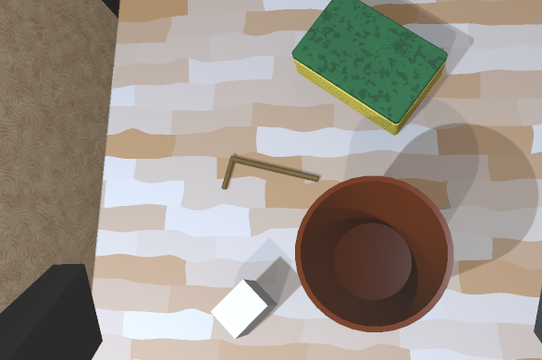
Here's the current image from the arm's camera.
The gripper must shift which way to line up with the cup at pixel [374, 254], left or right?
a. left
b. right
b
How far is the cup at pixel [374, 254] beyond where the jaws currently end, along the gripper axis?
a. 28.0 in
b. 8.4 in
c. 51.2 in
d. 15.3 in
b
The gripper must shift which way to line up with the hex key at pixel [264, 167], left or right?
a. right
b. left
b
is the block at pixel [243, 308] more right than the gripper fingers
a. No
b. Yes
a
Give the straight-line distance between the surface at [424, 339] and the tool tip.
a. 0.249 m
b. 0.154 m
a
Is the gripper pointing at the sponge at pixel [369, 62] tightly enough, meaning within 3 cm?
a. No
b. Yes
a
